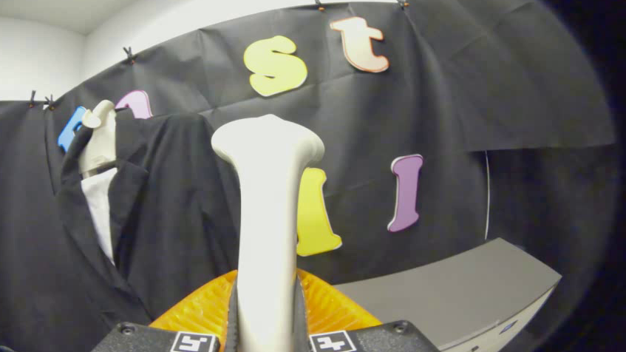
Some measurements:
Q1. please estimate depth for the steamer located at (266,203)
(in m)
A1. About 0.128 meters.

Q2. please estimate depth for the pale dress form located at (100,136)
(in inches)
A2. About 11.2 inches.

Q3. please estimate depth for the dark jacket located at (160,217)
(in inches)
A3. About 10.2 inches.

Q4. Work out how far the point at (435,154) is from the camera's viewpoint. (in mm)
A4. About 734 millimeters.

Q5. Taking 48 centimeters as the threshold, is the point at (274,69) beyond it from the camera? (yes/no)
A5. Yes.

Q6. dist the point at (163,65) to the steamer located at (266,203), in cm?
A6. About 91.2 centimeters.

